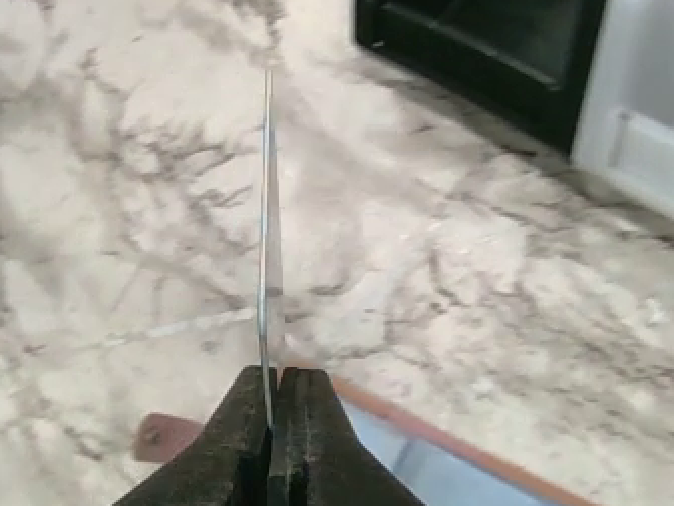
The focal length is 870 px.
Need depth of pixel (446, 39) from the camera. about 34.3 centimetres
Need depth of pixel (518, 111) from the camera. about 32.7 centimetres
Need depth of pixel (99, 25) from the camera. about 53.1 centimetres
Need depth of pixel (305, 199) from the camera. about 40.7 centimetres
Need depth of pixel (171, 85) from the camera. about 48.1 centimetres
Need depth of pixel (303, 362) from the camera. about 37.6 centimetres
